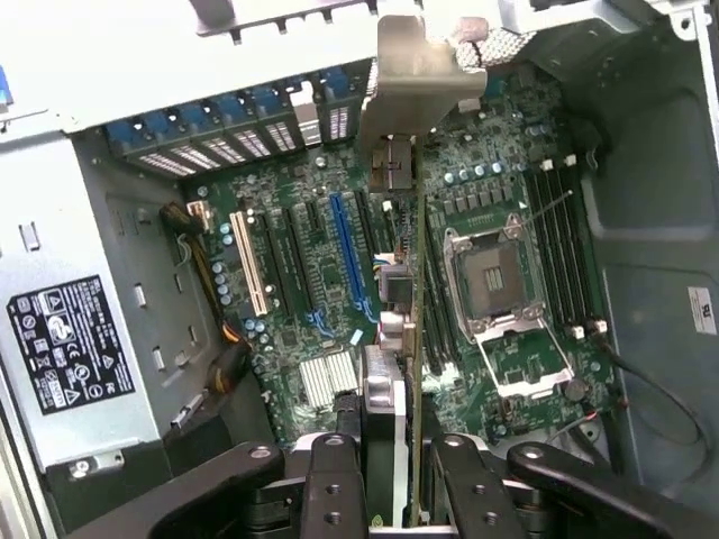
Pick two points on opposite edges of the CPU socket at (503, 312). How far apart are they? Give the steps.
Actual size ≈ 13.7 cm
Edges: (476, 234), (532, 396)
Apparent size = √((532 - 476)² + (396 - 234)²) = 171 px
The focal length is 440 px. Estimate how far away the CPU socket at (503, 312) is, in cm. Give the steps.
Distance from the camera = focal length × actual size / apparent size = 440 × 13.7 / 171 = 35.3 cm
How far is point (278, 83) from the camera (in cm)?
25.3
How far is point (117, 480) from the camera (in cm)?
23.3
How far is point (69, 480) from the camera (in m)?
0.232
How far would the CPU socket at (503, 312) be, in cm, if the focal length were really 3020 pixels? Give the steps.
Distance from the camera = focal length × actual size / apparent size = 3020 × 13.7 / 171 = 242.0 cm
